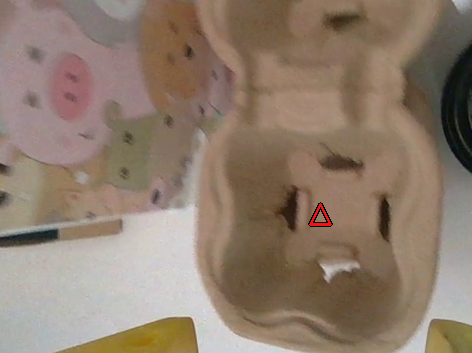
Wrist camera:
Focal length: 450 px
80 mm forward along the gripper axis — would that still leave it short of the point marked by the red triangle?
yes
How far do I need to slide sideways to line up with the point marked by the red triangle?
Looks like 5 mm to the right.
